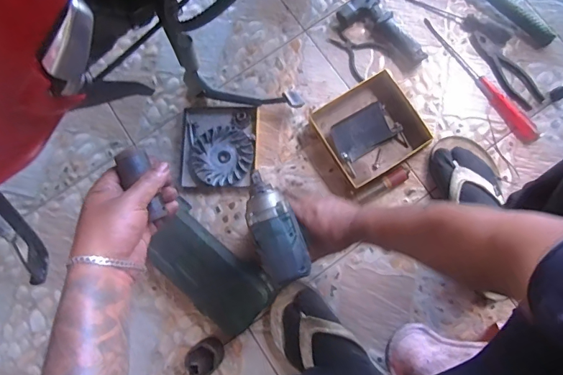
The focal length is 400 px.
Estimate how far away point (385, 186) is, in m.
0.73
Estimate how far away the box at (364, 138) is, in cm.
75.7
